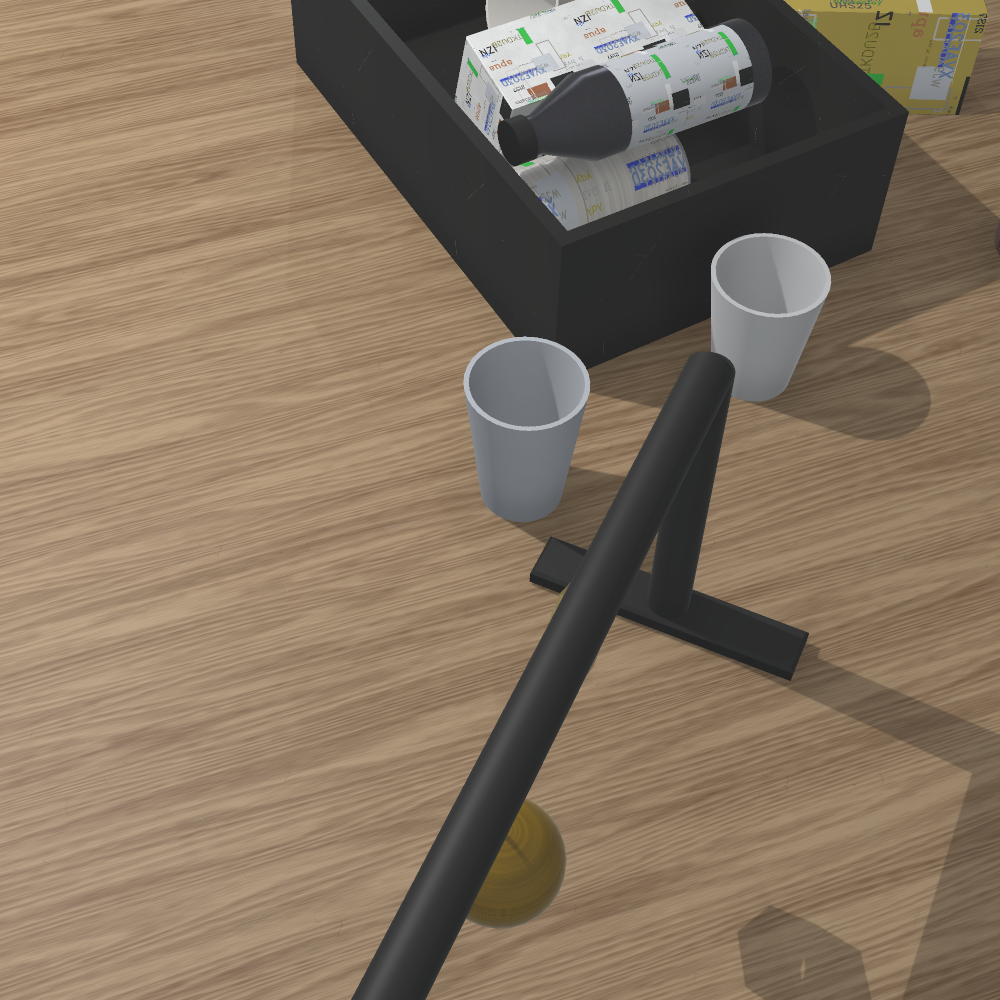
From where the picture was taken, the point at (405, 756) is about 34.6 inches away.
Looking through the camera, the cup at (765, 287) is about 40.9 inches away.
The Euclidean distance from the point at (244, 439) to the bottle at (644, 96) measures 13.3 inches.
In camera coordinates, the bottle at (644, 96) has a depth of 41.1 inches.
The Euclidean distance from the cup at (765, 287) to the point at (586, 57) measures 8.4 inches.
The actual distance between the point at (891, 778) and the point at (610, 171) is close to 17.4 inches.
The distance from the camera to the point at (586, 57) comes out to 43.9 inches.
